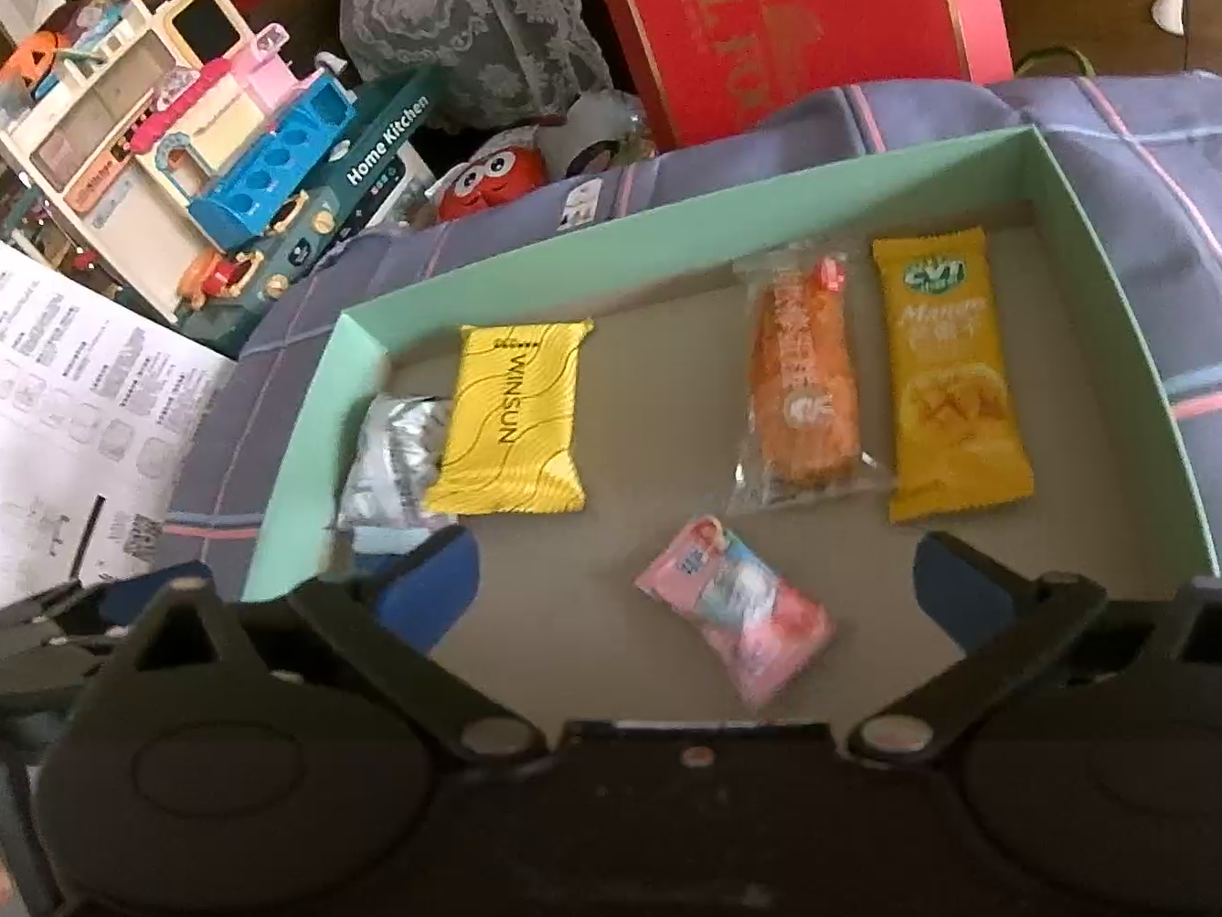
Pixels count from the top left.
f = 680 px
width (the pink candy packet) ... 34 millimeters
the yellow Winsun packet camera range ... 294 millimeters
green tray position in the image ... (1126, 315)
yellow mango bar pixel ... (948, 390)
